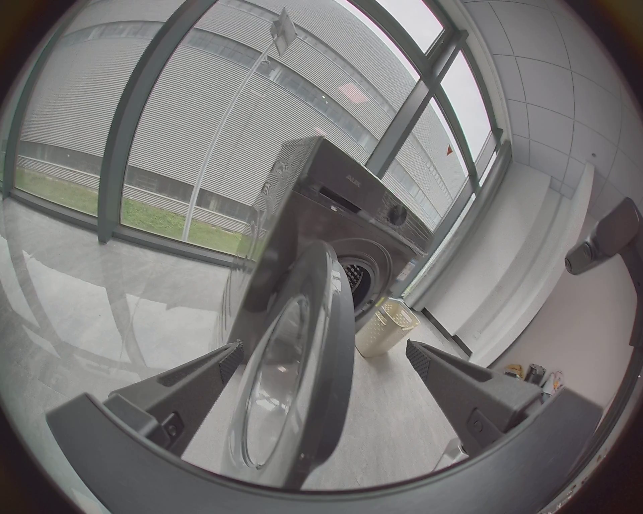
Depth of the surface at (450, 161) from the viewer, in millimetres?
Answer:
Roughly 1454 millimetres
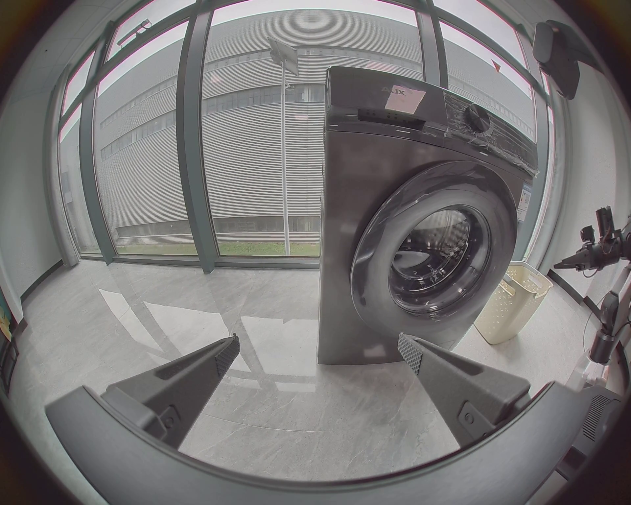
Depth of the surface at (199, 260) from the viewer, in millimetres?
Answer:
Roughly 1057 millimetres
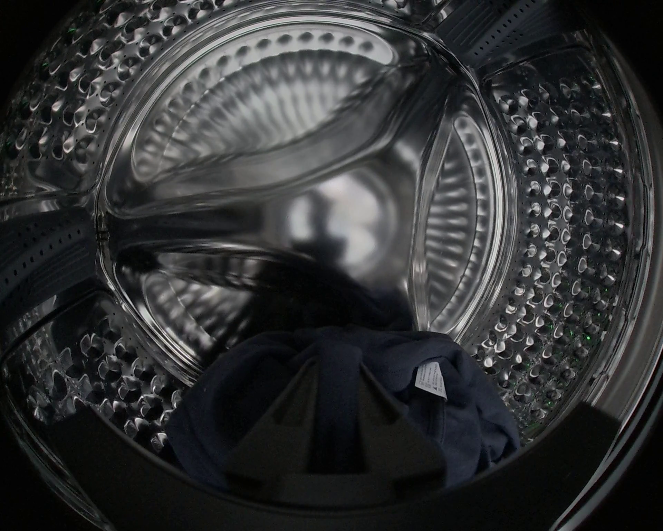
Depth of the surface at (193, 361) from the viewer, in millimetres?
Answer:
Roughly 155 millimetres
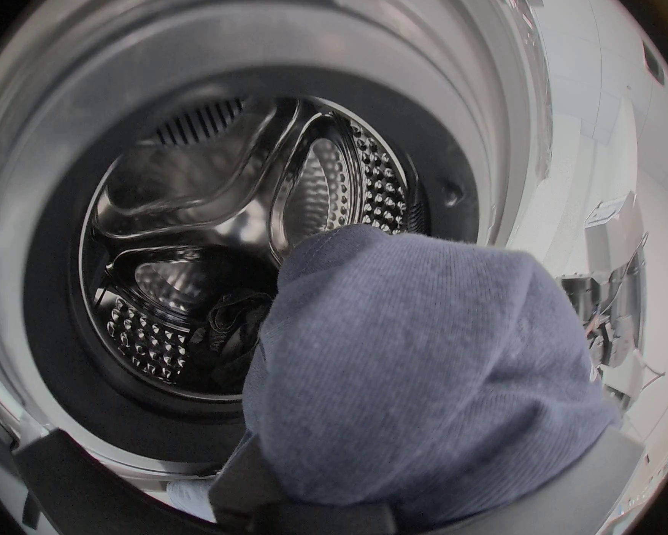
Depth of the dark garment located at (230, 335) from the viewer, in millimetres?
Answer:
Roughly 246 millimetres
